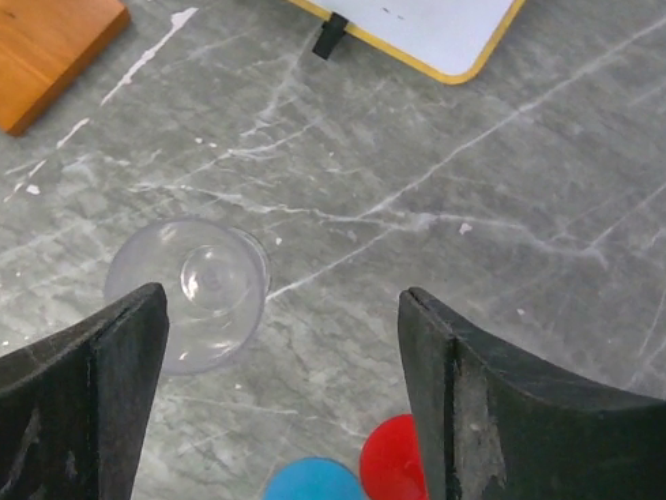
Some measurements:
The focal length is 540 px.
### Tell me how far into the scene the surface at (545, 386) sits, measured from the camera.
About 8.0 centimetres

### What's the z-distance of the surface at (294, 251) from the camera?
About 39.0 centimetres

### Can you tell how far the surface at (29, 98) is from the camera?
About 34.5 centimetres

